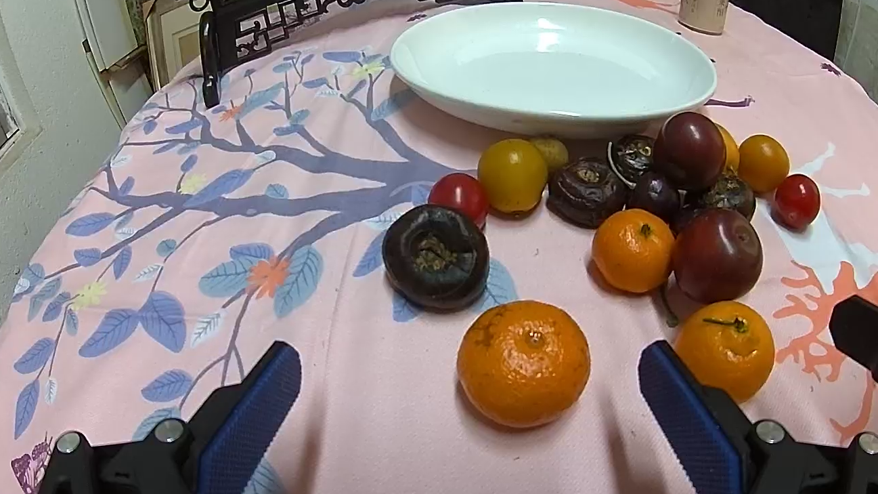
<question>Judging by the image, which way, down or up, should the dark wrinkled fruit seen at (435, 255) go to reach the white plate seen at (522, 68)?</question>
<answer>up</answer>
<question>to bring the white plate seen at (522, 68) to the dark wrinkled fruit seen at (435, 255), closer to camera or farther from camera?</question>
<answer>closer</answer>
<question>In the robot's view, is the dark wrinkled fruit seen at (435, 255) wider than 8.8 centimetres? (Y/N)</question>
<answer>N</answer>
